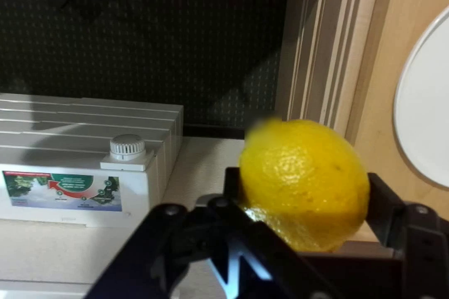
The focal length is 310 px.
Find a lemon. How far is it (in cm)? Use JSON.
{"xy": [305, 182], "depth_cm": 13.4}
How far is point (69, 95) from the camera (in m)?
1.12
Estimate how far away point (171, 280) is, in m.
0.11
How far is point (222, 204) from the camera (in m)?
0.12
